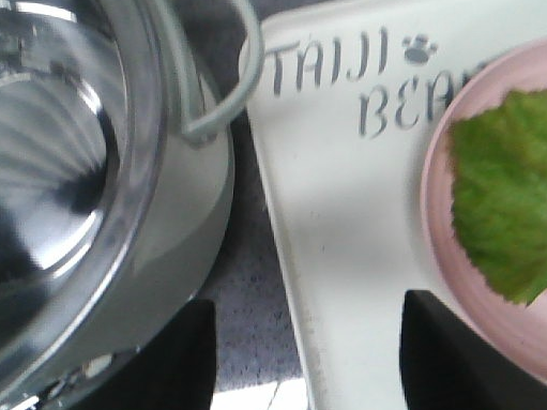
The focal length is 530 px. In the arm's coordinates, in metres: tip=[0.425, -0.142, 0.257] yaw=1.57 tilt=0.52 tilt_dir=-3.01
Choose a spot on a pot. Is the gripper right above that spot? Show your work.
Pot: pixel (105, 149)
Going straight down, the gripper lands at: (320, 292)
Gap right in the picture ≈ -0.122 m
Gap up in the picture ≈ 0.079 m
Picture right, in the arm's axes = (cos(yaw), sin(yaw)) = (cos(1.57), sin(1.57)) = (0.001, 1.000)
Picture up, in the arm's axes = (-sin(yaw), cos(yaw)) = (-1.000, 0.001)
Move = gap right · picture right + gap up · picture up = -0.122 · (0.001, 1.000) + 0.079 · (-1.000, 0.001) = (-0.079, -0.122) m
Goal = tip + move = (0.425, -0.142) + (-0.079, -0.122) = (0.346, -0.264) m
Length of the move = √((-0.079)² + (-0.122)²) = 0.145 m
Lined up (within 0.02 m)? 0.145 ≥ 0.02, so no
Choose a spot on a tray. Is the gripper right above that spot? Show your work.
Tray: pixel (364, 72)
Going straight down, the gripper lands at: (320, 292)
Gap right in the picture ≈ 0.025 m
Gap up in the picture ≈ 0.132 m
Picture right, in the arm's axes = (cos(yaw), sin(yaw)) = (cos(1.57), sin(1.57)) = (0.001, 1.000)
Picture up, in the arm's axes = (-sin(yaw), cos(yaw)) = (-1.000, 0.001)
Move = gap right · picture right + gap up · picture up = 0.025 · (0.001, 1.000) + 0.132 · (-1.000, 0.001) = (-0.132, 0.025) m
Goal = tip + move = (0.425, -0.142) + (-0.132, 0.025) = (0.293, -0.117) m
Length of the move = √((-0.132)² + 0.025²) = 0.134 m
Lined up (within 0.02 m)? 0.134 ≥ 0.02, so no
